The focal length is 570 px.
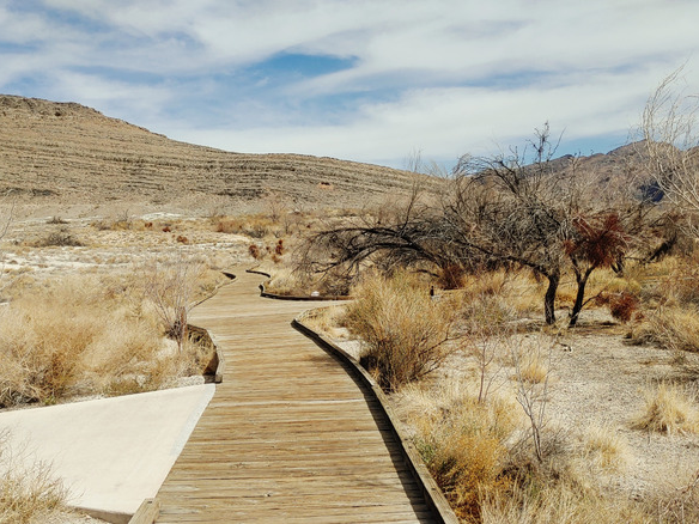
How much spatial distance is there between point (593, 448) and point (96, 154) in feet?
219

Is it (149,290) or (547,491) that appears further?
(149,290)

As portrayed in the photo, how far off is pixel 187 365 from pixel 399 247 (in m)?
7.18

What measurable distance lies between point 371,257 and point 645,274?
855 cm

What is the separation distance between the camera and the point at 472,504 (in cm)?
463

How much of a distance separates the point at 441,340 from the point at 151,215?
4273 cm

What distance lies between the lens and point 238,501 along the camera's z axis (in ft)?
13.5

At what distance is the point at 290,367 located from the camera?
7791mm

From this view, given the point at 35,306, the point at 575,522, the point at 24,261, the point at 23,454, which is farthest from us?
the point at 24,261

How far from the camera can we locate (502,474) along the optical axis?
5.17 m

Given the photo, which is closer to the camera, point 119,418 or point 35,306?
point 119,418

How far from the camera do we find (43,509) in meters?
4.11

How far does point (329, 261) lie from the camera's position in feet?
56.0

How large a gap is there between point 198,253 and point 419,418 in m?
23.3

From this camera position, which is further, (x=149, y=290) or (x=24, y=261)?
(x=24, y=261)

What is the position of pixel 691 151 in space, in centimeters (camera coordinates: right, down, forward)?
(354, -115, 610)

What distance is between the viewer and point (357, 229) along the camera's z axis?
47.6ft

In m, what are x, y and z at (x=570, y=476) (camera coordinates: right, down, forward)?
(1.93, 1.88, 5.11)

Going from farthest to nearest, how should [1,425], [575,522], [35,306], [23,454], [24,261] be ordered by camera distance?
[24,261] → [35,306] → [1,425] → [23,454] → [575,522]

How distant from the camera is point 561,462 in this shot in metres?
5.26

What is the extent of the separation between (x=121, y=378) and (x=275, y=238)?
28.5 metres

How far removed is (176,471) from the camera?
4.63 meters

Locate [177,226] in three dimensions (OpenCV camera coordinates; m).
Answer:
(-12.19, -2.51, 40.35)
